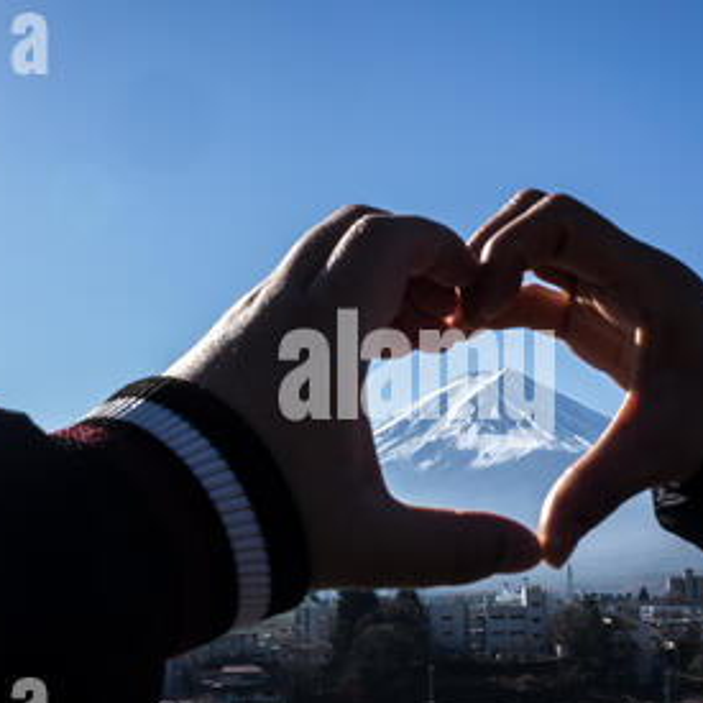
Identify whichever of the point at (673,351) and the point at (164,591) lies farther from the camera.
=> the point at (673,351)
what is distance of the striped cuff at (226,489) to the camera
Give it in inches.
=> about 16.3 inches
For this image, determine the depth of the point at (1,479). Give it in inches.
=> about 14.3 inches
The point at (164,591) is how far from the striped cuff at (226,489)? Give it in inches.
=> about 1.7 inches
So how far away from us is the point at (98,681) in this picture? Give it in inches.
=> about 14.3 inches
